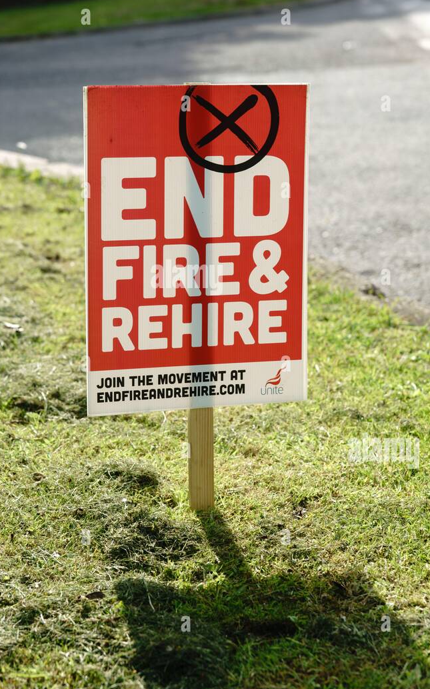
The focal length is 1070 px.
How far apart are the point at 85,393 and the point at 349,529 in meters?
1.33

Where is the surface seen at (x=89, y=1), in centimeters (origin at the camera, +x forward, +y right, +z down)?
(2608, -308, -844)

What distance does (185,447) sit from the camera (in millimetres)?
3706

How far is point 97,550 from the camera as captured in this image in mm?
3047

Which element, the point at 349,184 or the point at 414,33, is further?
the point at 414,33

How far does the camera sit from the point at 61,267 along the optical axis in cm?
556

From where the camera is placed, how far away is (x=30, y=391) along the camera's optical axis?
13.4 feet

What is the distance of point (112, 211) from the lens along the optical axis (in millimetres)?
3018

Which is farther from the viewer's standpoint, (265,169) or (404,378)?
(404,378)

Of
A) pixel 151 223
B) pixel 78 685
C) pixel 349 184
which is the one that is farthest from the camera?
pixel 349 184

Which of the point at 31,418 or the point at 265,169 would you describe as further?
the point at 31,418

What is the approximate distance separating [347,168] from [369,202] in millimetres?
1009

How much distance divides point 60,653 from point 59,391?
161 centimetres

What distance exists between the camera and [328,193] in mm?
7484

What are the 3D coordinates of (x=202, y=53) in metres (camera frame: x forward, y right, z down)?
(14.52, -0.17, -3.96)

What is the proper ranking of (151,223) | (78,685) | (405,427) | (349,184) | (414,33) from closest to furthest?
(78,685), (151,223), (405,427), (349,184), (414,33)

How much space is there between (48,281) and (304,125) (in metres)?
2.50

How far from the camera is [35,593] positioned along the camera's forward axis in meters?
2.82

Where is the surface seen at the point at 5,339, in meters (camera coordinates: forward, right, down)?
(4.59, -0.90, -0.02)

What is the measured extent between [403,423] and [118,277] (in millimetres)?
1282

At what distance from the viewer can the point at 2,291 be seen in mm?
5172

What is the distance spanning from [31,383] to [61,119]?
6550mm

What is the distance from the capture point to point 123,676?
252 centimetres
